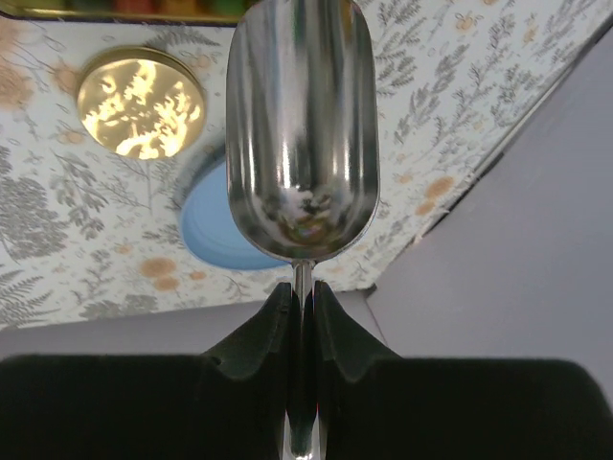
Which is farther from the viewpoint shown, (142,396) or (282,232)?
(282,232)

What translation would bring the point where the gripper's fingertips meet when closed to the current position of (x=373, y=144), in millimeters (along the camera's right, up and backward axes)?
(27, 54, 3)

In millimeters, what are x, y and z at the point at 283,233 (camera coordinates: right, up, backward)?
(-8, 0, -138)

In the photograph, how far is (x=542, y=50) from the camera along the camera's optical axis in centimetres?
34.1

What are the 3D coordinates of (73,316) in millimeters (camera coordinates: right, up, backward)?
(-286, -101, -455)

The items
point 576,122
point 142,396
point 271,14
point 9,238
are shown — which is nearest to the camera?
point 142,396

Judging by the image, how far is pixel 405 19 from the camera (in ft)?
0.901

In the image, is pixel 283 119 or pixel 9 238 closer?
pixel 283 119

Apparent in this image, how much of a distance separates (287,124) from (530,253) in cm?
42.1

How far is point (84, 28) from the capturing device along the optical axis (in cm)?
21.6

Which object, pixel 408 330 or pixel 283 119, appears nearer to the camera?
pixel 283 119

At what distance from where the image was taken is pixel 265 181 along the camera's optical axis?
137mm

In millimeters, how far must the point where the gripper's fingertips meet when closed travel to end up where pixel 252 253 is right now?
301

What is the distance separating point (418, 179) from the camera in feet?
1.466

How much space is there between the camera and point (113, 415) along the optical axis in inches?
1.23

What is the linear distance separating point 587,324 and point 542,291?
2.17 inches

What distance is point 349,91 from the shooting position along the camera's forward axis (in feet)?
0.452

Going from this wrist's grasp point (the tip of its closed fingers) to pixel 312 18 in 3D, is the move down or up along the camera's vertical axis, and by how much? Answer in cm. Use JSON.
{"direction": "up", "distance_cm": 9.2}

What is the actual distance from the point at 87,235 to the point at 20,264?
7.4cm

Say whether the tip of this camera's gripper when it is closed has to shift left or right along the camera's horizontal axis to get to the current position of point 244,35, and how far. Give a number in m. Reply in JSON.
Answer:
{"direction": "left", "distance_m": 0.021}

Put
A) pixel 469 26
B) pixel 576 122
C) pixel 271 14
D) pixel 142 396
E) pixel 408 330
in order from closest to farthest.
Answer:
pixel 142 396 → pixel 271 14 → pixel 469 26 → pixel 576 122 → pixel 408 330

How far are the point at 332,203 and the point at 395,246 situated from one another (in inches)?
17.86

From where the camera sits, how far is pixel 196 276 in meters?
0.468

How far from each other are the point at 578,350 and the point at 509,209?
17.7cm

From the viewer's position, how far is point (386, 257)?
23.31 inches

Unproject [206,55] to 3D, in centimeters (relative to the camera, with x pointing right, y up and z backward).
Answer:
(-6.7, 12.0, -25.1)

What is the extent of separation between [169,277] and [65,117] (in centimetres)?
23.7
